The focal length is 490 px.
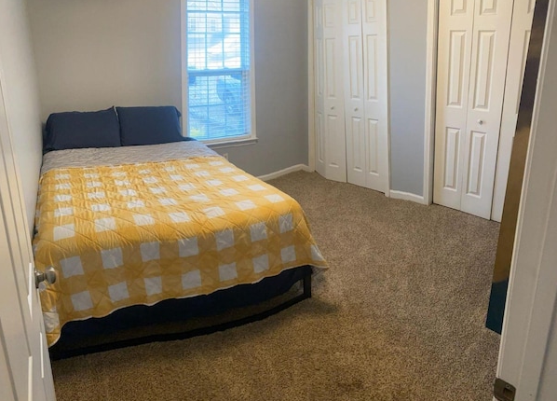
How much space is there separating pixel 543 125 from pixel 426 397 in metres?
1.67

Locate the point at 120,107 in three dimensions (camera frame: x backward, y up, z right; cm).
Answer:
(-425, 80, -137)

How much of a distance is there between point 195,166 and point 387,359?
6.28ft

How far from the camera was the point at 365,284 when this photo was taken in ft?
9.70

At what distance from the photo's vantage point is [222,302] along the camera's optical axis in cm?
254

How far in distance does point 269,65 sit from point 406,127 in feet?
5.30

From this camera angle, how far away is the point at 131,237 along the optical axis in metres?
2.30

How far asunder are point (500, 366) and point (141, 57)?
4229mm

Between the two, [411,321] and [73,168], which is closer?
[411,321]

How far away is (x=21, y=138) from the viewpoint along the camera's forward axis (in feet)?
8.65

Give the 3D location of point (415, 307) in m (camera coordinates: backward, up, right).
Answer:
(-2.70, -0.59, 0.76)

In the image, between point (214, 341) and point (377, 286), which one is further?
point (377, 286)

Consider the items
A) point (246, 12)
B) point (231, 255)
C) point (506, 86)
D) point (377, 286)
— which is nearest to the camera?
point (231, 255)

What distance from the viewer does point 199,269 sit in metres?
2.41

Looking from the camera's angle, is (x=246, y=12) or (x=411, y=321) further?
(x=246, y=12)

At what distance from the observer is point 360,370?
7.19 ft

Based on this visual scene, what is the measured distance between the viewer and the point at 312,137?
547cm

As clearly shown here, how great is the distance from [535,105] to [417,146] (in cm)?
372

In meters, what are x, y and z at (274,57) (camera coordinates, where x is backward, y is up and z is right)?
(-5.07, 1.48, -0.04)

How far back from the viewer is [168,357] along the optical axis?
2300mm

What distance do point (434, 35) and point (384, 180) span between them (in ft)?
4.47

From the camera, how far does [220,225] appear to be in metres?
2.44

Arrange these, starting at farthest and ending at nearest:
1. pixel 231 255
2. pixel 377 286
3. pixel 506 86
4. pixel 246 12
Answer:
pixel 246 12, pixel 506 86, pixel 377 286, pixel 231 255
